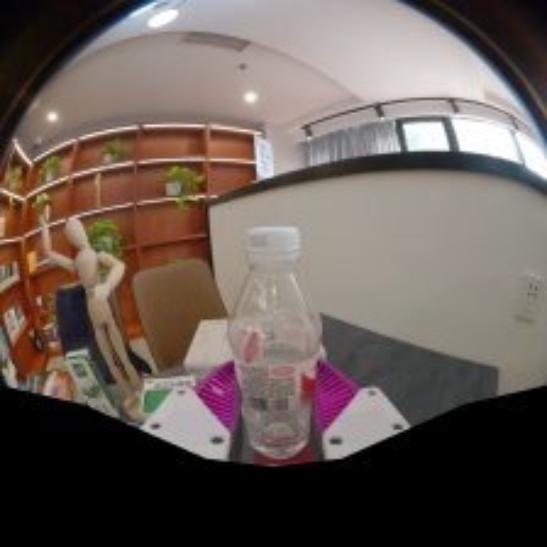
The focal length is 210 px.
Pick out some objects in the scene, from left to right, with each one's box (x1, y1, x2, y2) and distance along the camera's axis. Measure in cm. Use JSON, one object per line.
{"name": "green potted plant", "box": [88, 220, 122, 278], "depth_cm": 149.6}
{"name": "brown chair", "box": [132, 259, 227, 371], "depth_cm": 82.6}
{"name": "green and white box", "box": [139, 376, 195, 418], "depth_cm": 22.7}
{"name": "green potted plant", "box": [164, 166, 205, 198], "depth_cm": 184.6}
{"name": "white box", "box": [186, 320, 232, 381], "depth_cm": 33.1}
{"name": "grey curtain", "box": [305, 120, 400, 166], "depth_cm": 187.9}

